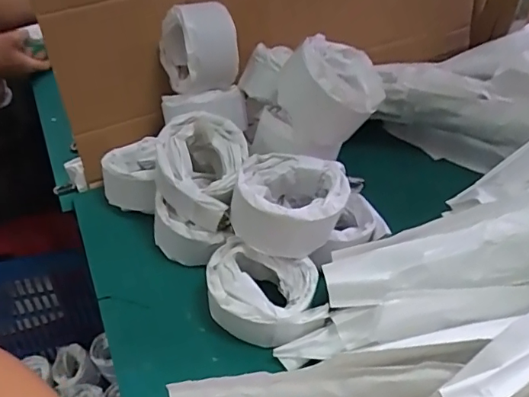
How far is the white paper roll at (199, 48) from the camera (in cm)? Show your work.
Edge pixels: (197, 2), (197, 94)
Real span ≈ 9.6 cm
Apparent span = 94 − 2 = 92 px
Focal length ≈ 500 px
Distance from the camera = focal length × real span / apparent span = 500 × 9.6 / 92 = 52.2 cm
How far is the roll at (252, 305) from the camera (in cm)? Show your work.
Edge pixels: (208, 306), (329, 306)
Real span ≈ 10.8 cm
Apparent span = 329 − 208 = 121 px
Distance from the camera = focal length × real span / apparent span = 500 × 10.8 / 121 = 44.6 cm
